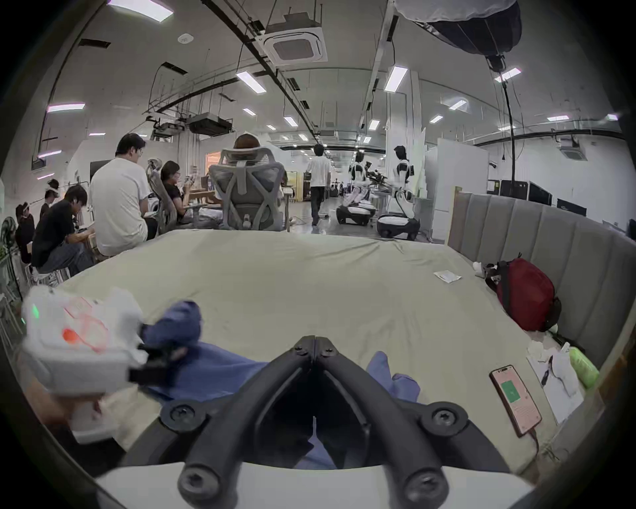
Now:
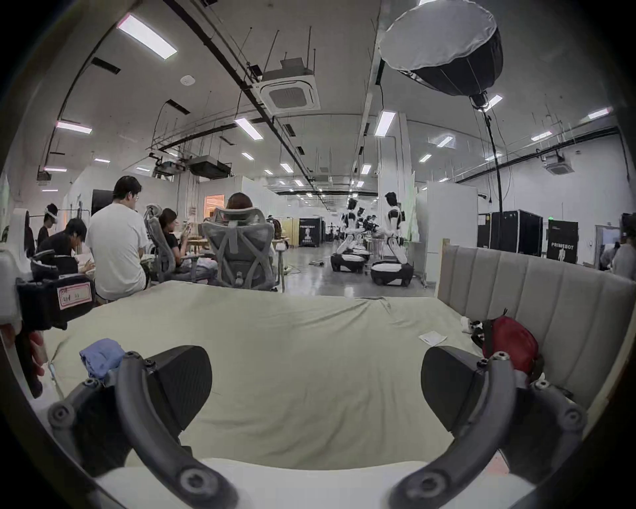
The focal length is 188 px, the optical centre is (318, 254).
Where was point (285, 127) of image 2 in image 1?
[289, 81]
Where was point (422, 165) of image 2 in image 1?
[432, 125]
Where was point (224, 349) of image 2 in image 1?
[232, 280]
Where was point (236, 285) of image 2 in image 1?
[243, 228]
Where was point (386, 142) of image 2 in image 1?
[396, 98]
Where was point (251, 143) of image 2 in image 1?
[253, 98]
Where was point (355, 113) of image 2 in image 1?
[364, 68]
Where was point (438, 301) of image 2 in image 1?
[448, 247]
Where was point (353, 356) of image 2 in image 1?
[370, 285]
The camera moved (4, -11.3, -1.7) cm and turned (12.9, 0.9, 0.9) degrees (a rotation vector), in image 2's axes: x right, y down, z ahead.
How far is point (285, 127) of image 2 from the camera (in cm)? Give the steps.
Match in image 1: (289, 81)
Lens distortion: too large to triangulate
Depth by eye ≈ 594.5 cm
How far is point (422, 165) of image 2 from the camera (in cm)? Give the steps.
Match in image 1: (432, 125)
Lens distortion: too large to triangulate
Depth by eye ≈ 576.9 cm
